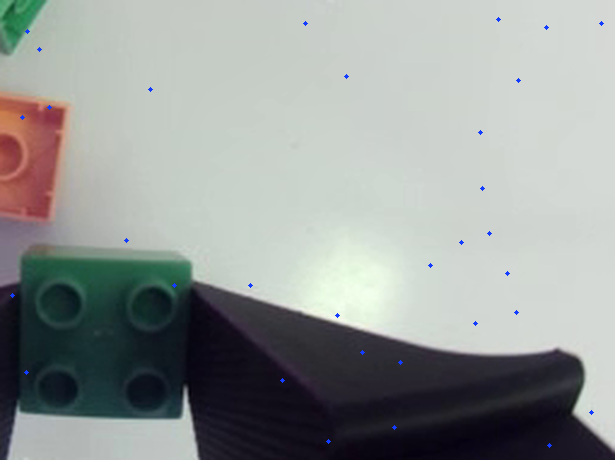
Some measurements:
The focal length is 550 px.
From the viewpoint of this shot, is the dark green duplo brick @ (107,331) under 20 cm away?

yes

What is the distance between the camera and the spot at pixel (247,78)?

about 16.8 cm

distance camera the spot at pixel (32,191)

about 12.3 cm

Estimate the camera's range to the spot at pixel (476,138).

about 20.7 cm

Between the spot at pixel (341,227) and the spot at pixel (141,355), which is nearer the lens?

the spot at pixel (141,355)

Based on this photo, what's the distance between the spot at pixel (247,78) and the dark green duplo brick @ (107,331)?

about 10.2 cm

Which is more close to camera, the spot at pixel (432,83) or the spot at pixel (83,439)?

the spot at pixel (83,439)

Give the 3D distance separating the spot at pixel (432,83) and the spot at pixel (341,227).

about 6.6 cm

